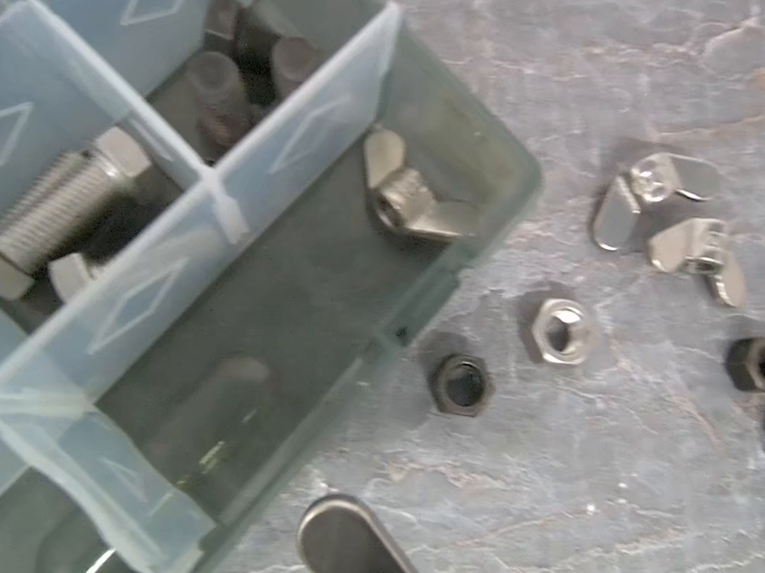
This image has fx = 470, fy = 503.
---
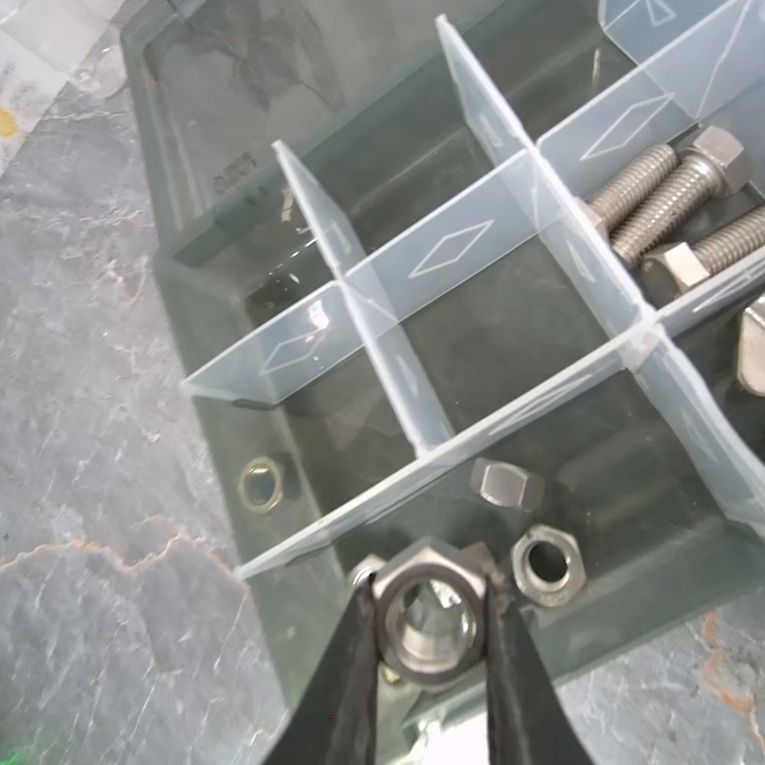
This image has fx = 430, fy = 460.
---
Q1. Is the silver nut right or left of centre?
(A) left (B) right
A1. (B) right

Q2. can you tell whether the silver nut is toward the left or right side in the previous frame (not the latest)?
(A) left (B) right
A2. (B) right

